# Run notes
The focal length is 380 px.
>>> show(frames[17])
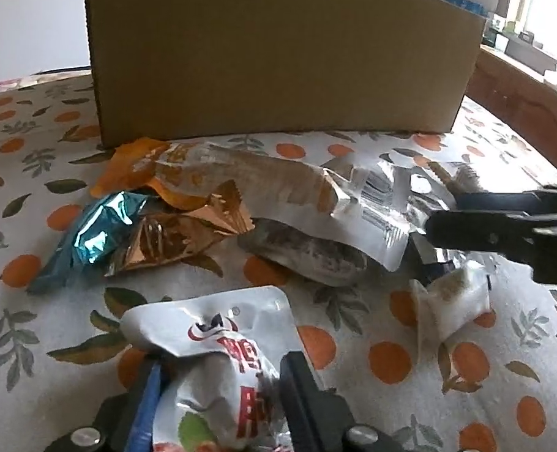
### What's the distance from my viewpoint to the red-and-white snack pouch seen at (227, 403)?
4 inches

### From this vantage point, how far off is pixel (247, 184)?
7 inches

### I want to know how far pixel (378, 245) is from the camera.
6 inches

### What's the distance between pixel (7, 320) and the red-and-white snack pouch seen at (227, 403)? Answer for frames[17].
4 inches

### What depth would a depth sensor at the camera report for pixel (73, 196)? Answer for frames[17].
7 inches

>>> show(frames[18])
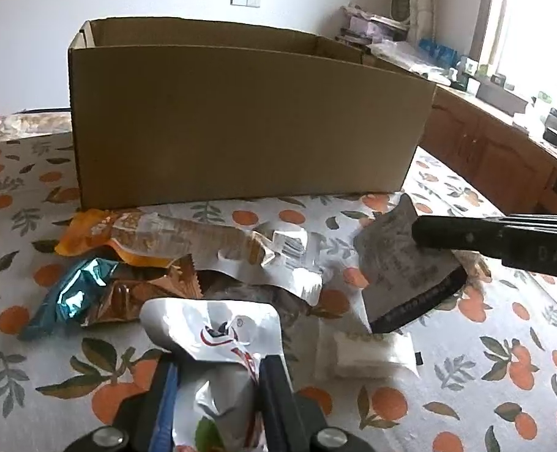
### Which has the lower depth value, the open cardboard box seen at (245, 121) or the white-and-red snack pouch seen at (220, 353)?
The white-and-red snack pouch

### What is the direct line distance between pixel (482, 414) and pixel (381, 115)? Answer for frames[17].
9 inches

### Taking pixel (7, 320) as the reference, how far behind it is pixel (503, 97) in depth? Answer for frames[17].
45 inches

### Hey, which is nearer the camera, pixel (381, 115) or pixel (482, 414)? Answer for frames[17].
Pixel (482, 414)

